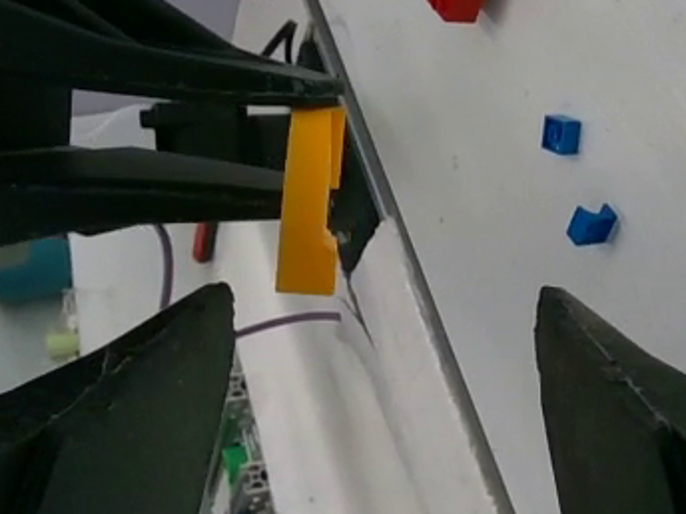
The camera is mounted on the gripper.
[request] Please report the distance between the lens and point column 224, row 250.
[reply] 1075 millimeters
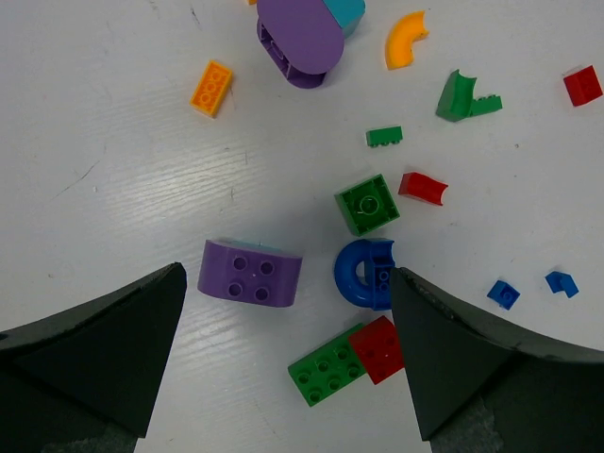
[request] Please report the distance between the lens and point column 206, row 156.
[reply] 251 millimeters
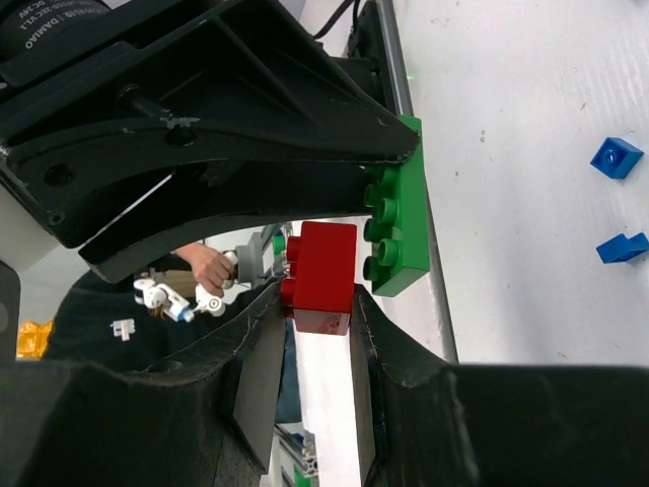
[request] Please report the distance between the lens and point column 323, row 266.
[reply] 136 millimeters
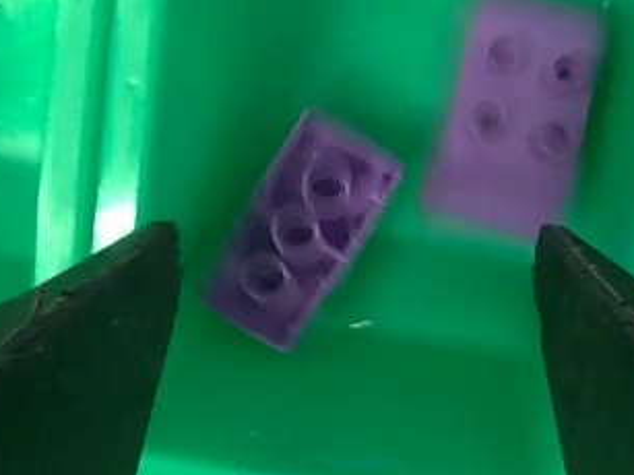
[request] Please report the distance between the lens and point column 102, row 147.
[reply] 167 millimeters
